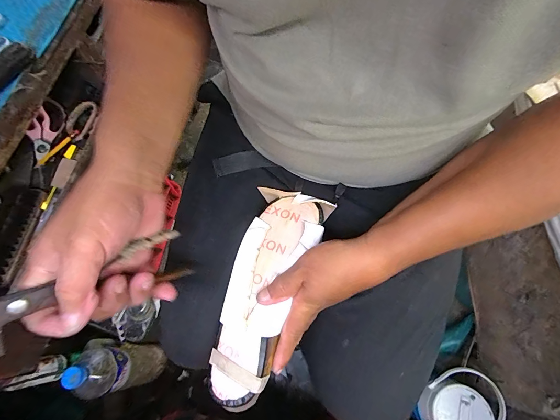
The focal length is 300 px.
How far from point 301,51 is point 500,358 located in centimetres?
71.6

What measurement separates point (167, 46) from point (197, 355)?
32.3 centimetres

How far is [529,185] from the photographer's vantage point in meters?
0.232

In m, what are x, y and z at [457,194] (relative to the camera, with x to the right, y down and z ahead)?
(0.155, -0.014, 0.258)

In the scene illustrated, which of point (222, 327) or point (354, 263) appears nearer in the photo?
point (354, 263)

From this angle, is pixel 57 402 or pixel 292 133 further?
pixel 57 402

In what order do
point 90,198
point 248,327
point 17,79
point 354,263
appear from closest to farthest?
point 90,198 → point 354,263 → point 248,327 → point 17,79

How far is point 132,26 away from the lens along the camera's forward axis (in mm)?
272

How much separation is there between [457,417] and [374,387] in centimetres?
41.6

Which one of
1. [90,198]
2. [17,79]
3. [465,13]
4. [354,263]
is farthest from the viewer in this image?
[17,79]

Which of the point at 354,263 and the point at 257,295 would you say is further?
the point at 257,295

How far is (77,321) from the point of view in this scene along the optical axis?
215 mm

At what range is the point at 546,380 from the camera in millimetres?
491

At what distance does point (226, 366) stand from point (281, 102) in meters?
0.270

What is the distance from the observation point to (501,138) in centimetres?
26.0

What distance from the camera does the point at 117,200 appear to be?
8.84 inches

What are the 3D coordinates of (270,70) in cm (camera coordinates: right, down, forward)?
(-0.8, -11.8, 25.2)

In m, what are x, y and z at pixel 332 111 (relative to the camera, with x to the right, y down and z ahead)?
(0.044, -0.082, 0.248)

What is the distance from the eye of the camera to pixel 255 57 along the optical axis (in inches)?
10.11

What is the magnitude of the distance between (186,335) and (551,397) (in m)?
0.565

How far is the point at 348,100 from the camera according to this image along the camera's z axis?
24.1 cm

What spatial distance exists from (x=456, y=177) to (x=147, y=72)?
0.970 ft

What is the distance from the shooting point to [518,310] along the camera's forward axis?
569mm
